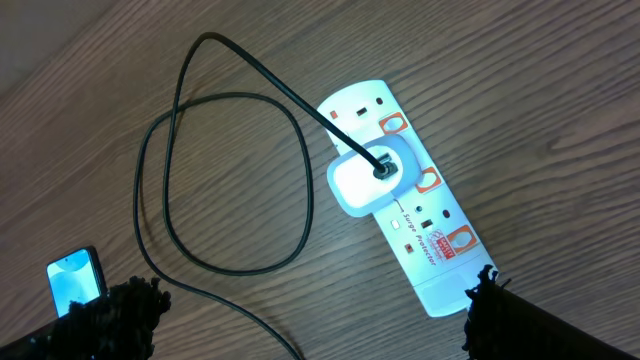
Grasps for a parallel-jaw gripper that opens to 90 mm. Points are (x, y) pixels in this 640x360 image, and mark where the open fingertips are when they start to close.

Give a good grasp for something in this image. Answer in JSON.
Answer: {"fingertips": [[266, 95], [286, 67]]}

